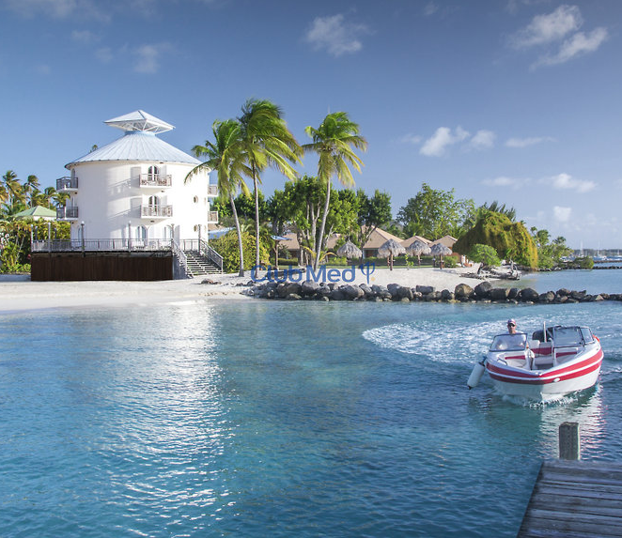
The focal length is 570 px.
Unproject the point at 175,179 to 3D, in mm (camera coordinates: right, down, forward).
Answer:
(-11586, -7616, 48793)

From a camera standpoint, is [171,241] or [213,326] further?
[171,241]

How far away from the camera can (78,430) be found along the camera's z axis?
10.3 metres

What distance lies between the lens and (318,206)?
6443cm

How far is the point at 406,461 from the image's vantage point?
8645mm

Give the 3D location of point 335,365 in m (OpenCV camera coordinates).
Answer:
(0.69, 2.67, 15.73)

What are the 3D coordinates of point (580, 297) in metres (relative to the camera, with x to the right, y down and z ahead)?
(16.17, 1.69, 34.20)

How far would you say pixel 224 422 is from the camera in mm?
10751

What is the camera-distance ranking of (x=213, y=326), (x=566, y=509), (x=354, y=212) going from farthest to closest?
(x=354, y=212), (x=213, y=326), (x=566, y=509)

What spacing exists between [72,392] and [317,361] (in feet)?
21.3

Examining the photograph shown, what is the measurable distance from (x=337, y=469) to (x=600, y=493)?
3.52 meters

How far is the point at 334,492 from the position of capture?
765 centimetres

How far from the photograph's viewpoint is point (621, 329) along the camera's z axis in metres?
22.3

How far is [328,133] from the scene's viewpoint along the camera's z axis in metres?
44.3

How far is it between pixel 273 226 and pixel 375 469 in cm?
6613

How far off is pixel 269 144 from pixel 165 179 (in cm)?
1109

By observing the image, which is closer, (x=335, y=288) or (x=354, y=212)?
(x=335, y=288)

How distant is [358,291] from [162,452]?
26247mm

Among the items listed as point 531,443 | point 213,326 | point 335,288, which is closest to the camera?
point 531,443

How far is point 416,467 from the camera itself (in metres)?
8.42

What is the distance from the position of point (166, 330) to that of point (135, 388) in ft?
28.5

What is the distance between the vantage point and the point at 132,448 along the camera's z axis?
9.33 meters

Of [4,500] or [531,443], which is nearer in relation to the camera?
[4,500]
